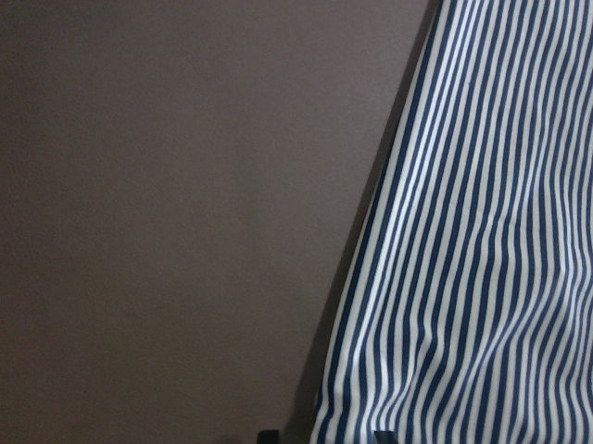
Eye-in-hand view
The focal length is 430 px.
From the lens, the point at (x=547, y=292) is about 20.0 centimeters away.
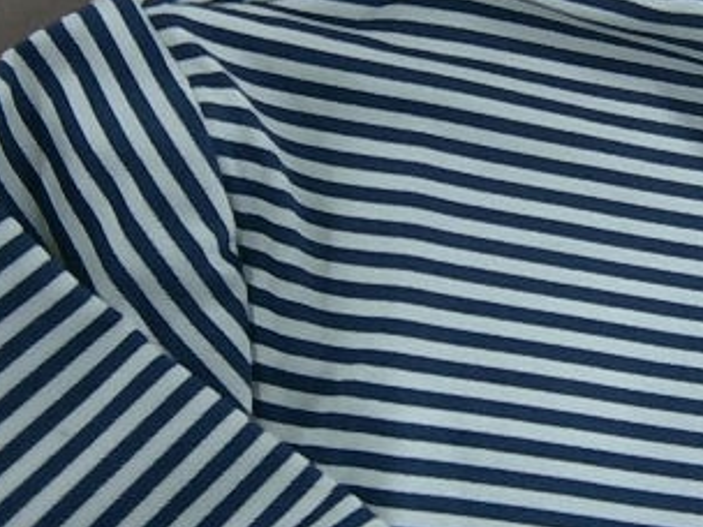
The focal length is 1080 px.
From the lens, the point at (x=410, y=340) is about 20.4 centimeters away.
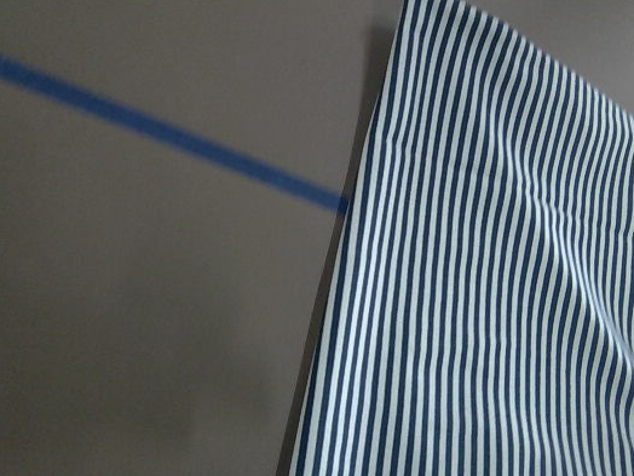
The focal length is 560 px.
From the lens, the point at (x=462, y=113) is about 29.5 centimeters away.
